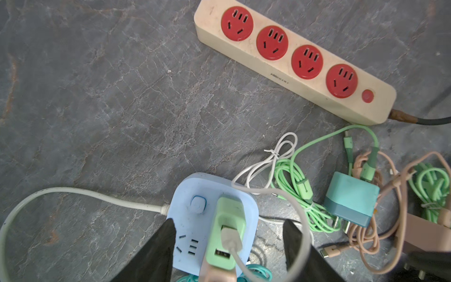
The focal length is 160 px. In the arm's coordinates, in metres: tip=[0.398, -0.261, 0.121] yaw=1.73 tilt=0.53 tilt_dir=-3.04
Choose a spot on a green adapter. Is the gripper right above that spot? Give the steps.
Green adapter: at (229, 219)
Where the gripper would land: (227, 205)
Gap right in the image ~ 0.001 m
Gap up in the image ~ -0.007 m
Image right, in the arm's axes = (cos(yaw), sin(yaw)) = (cos(1.73), sin(1.73)) = (-0.159, 0.987)
Image up, in the arm's axes = (-sin(yaw), cos(yaw)) = (-0.987, -0.159)
Move = gap right * image right + gap up * image up = 0.001 * (-0.159, 0.987) + (-0.007) * (-0.987, -0.159) = (0.007, 0.002) m
New position = tip + move = (0.398, -0.261) + (0.007, 0.002) = (0.405, -0.259) m
Distance to move = sqrt(0.007**2 + 0.002**2) = 0.007 m
Lined up (within 0.02 m)? 0.007 < 0.02, so yes
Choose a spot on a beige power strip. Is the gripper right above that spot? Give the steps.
Beige power strip: at (293, 61)
Where the gripper would land: (227, 205)
Gap right in the image ~ 0.075 m
Gap up in the image ~ 0.137 m
Image right, in the arm's axes = (cos(yaw), sin(yaw)) = (cos(1.73), sin(1.73)) = (-0.159, 0.987)
Image up, in the arm's axes = (-sin(yaw), cos(yaw)) = (-0.987, -0.159)
Move = gap right * image right + gap up * image up = 0.075 * (-0.159, 0.987) + 0.137 * (-0.987, -0.159) = (-0.147, 0.052) m
New position = tip + move = (0.398, -0.261) + (-0.147, 0.052) = (0.251, -0.209) m
Distance to move = sqrt((-0.147)**2 + 0.052**2) = 0.156 m
Lined up (within 0.02 m)? 0.156 >= 0.02, so no
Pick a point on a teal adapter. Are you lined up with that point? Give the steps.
Teal adapter: at (351, 197)
Where the gripper would land: (227, 205)
Gap right in the image ~ 0.135 m
Gap up in the image ~ -0.004 m
Image right, in the arm's axes = (cos(yaw), sin(yaw)) = (cos(1.73), sin(1.73)) = (-0.159, 0.987)
Image up, in the arm's axes = (-sin(yaw), cos(yaw)) = (-0.987, -0.159)
Move = gap right * image right + gap up * image up = 0.135 * (-0.159, 0.987) + (-0.004) * (-0.987, -0.159) = (-0.018, 0.134) m
New position = tip + move = (0.398, -0.261) + (-0.018, 0.134) = (0.380, -0.127) m
Distance to move = sqrt((-0.018)**2 + 0.134**2) = 0.135 m
Lined up (within 0.02 m)? 0.135 >= 0.02, so no
